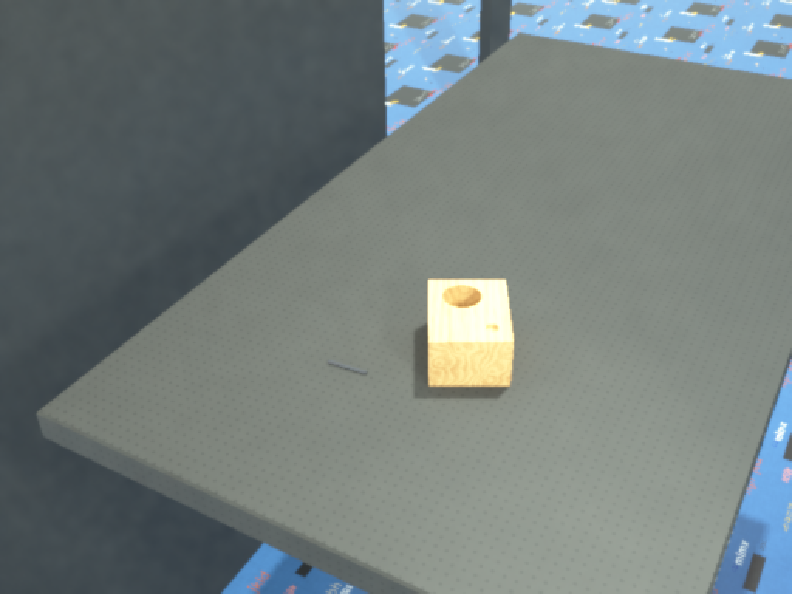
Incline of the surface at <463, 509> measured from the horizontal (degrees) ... 0
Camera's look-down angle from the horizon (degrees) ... 36
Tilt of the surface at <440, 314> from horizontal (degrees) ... 0
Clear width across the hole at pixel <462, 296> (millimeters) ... 33
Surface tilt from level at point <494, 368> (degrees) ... 90
